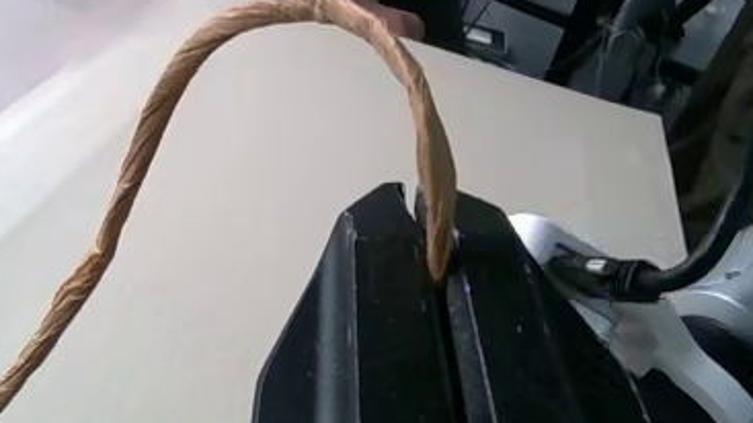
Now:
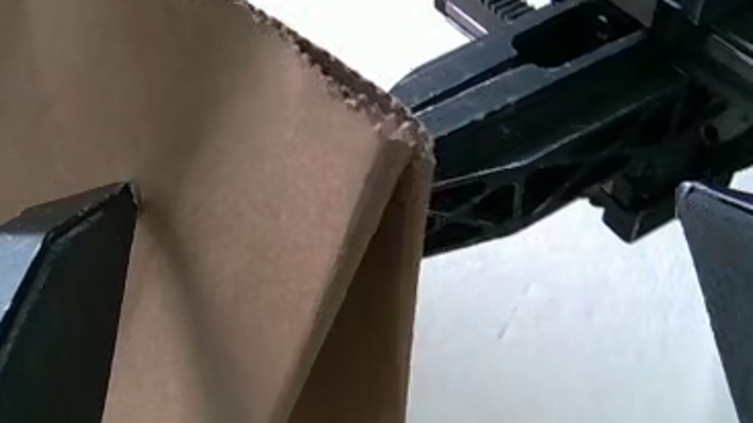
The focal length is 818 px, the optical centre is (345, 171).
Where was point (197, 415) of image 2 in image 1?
out of view
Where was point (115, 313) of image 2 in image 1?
on the gripper
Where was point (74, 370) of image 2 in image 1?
on the gripper
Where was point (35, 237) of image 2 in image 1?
on the gripper
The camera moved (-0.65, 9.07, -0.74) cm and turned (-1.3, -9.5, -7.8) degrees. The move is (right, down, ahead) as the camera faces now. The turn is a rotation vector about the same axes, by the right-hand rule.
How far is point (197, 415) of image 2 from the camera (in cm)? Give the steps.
Same point in image 1: out of view, so can't triangulate
Depth by eye ~ 9.7 cm
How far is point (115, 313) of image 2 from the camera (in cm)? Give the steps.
Same point in image 1: it moves with the camera, so can't triangulate
Depth by eye ~ 9.0 cm
